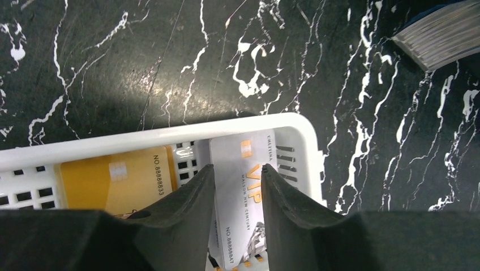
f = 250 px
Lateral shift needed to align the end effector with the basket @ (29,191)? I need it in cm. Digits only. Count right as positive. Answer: -11.5
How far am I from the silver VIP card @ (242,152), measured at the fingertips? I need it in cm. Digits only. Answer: 1.6
